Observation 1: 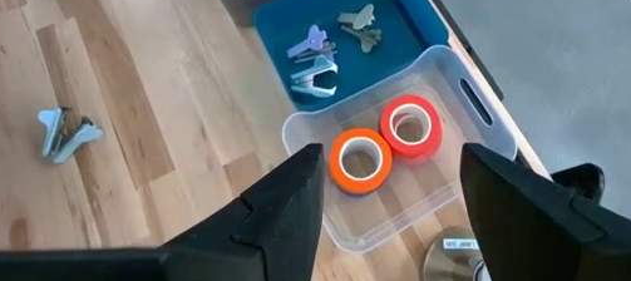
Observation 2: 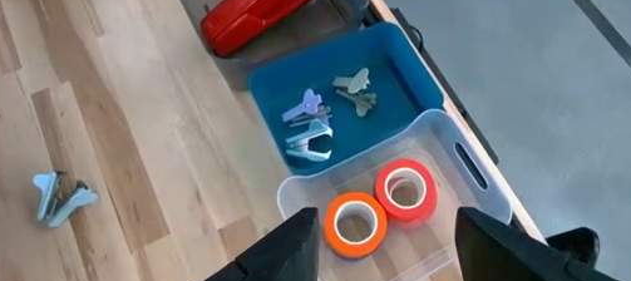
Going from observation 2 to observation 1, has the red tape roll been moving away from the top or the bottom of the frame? The bottom.
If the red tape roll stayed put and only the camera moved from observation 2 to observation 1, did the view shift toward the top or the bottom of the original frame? The bottom.
